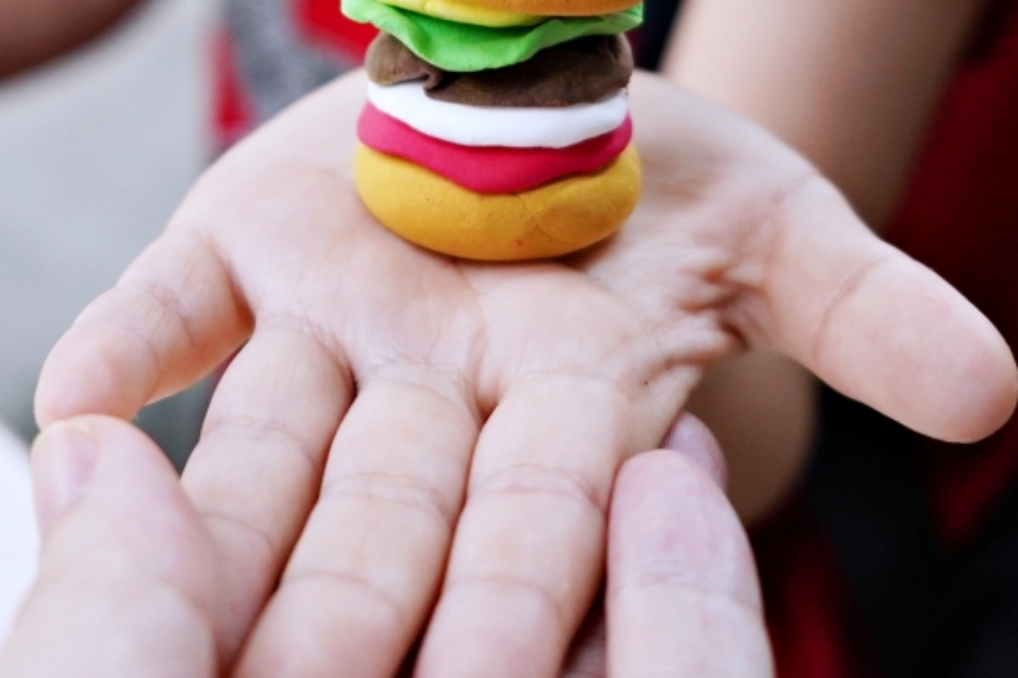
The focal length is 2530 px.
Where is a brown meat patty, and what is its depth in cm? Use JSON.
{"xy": [517, 81], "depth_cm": 28.2}
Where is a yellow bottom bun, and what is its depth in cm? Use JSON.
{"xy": [496, 213], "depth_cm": 28.8}
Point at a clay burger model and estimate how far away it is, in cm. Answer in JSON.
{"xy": [505, 38], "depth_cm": 27.8}
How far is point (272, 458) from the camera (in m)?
0.27
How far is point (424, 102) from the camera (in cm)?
28.4
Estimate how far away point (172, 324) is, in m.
0.27
